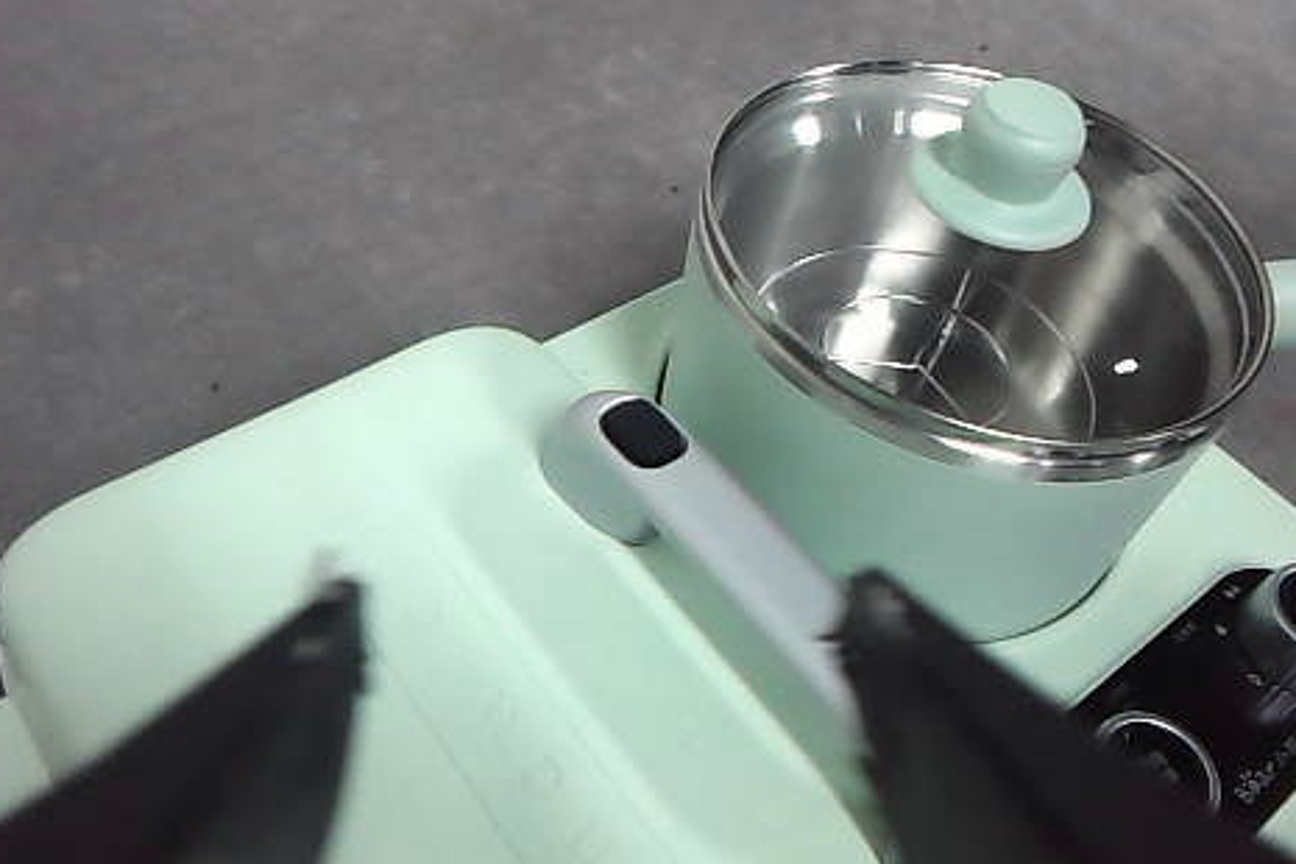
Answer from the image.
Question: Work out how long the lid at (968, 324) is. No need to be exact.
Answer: 6 inches

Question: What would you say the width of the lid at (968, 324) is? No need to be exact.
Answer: 4 inches

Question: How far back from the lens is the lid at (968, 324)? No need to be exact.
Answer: 16 inches

